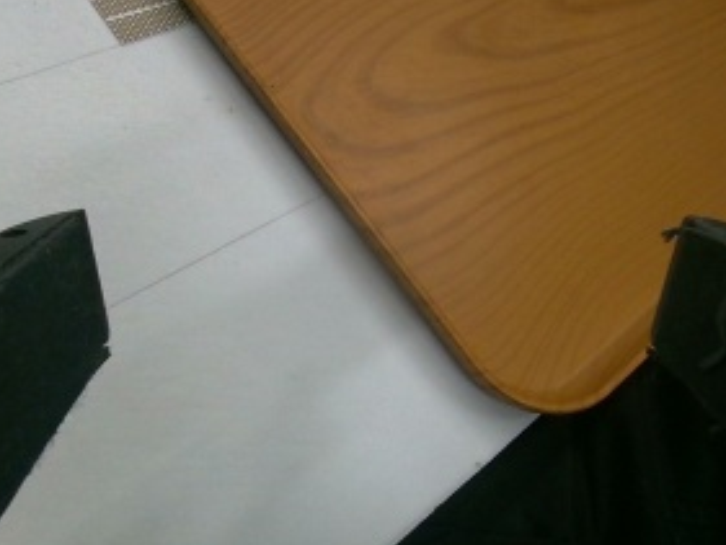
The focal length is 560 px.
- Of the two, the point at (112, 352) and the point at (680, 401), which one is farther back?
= point at (680, 401)
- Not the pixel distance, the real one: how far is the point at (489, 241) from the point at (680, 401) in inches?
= 4
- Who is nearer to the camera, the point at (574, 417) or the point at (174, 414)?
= point at (174, 414)
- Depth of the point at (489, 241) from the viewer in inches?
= 8
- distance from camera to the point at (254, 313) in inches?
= 7
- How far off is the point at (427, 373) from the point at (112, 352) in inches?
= 4
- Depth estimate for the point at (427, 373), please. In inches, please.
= 7
